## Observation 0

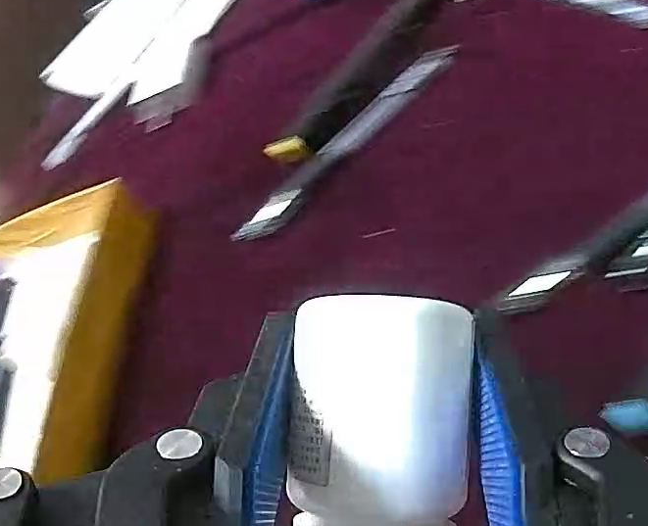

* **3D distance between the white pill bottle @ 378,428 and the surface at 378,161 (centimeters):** 21
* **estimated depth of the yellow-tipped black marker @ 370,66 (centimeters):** 32
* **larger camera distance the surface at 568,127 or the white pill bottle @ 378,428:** surface at 568,127
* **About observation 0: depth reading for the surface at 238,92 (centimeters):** 41
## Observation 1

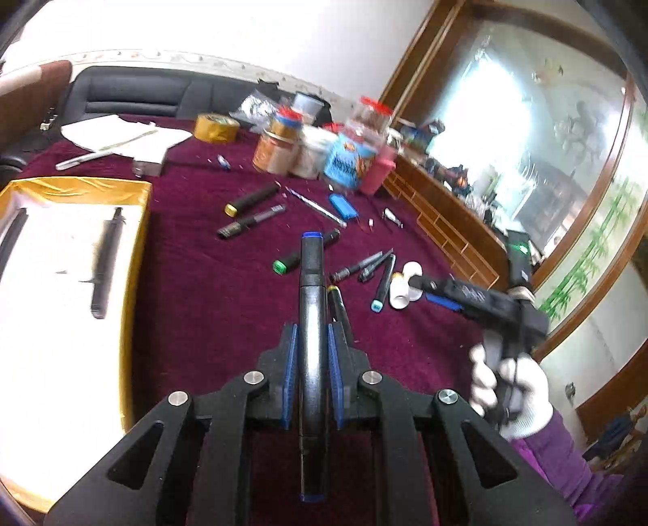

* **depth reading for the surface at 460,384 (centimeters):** 27
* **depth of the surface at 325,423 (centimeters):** 10
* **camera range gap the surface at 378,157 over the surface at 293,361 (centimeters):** 47
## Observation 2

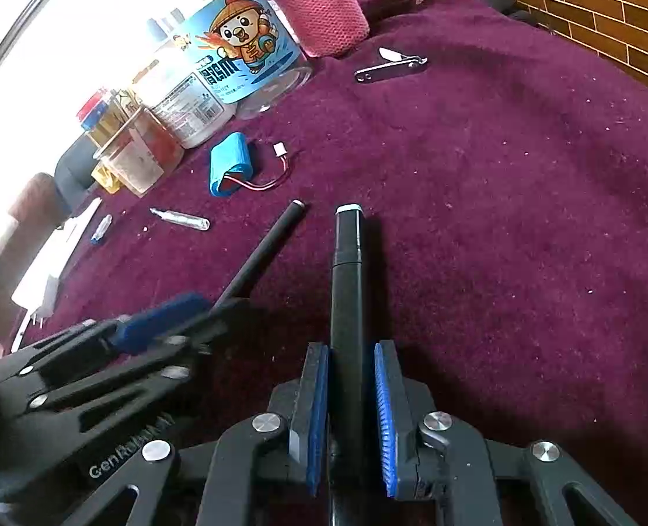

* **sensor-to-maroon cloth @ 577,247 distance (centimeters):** 11
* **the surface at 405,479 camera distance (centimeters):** 6
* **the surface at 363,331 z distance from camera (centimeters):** 13
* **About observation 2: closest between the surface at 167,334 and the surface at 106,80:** surface at 167,334
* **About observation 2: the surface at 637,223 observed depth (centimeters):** 10
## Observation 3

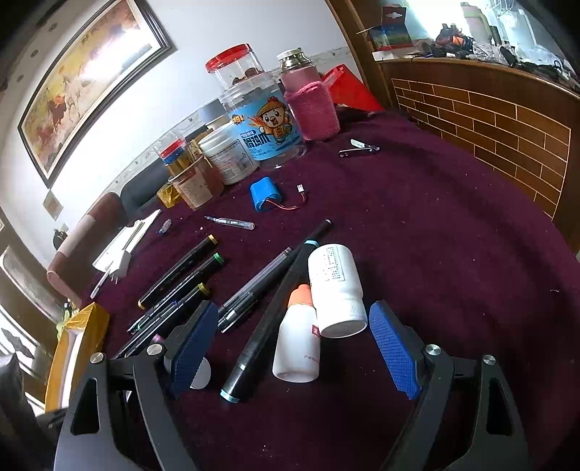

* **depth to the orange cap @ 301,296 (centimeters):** 15
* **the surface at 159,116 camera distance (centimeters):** 127
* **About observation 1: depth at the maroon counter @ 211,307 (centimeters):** 21
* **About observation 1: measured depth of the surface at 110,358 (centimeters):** 13
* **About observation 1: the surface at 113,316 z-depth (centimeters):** 16
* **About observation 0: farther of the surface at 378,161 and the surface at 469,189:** surface at 378,161
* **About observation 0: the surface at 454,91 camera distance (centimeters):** 29
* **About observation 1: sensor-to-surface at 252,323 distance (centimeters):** 22
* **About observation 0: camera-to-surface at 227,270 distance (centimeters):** 32
